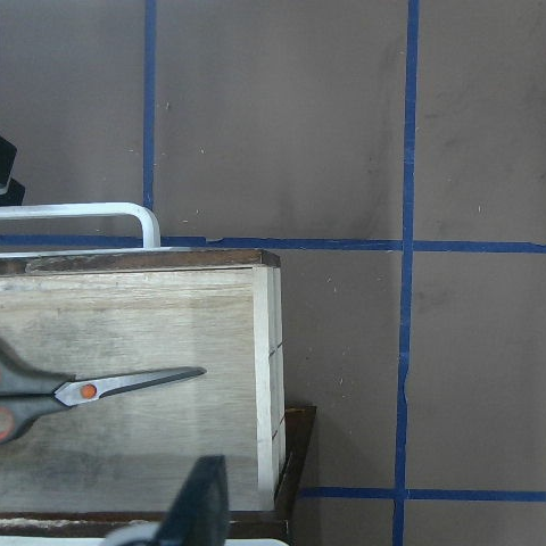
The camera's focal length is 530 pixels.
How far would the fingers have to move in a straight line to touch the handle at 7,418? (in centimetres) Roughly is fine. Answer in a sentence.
The distance from the fingertips to the handle at 7,418 is 33 cm.

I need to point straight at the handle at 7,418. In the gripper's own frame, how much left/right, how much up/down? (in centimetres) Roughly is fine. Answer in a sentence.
The alignment correction needed for the handle at 7,418 in the end effector's frame is 25 cm left and 6 cm down.

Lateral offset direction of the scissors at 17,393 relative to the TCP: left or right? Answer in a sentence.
To reach the scissors at 17,393, the hand has to go left.

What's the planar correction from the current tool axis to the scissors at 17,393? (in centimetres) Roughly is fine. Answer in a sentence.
To center the scissors at 17,393 on the tool axis, the gripper moves 25 cm left and 5 cm down.

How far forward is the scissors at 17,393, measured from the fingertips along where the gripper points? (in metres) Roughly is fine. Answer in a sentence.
Depth-wise, along the approach, the scissors at 17,393 lies in front of the fingers by 0.21 m.

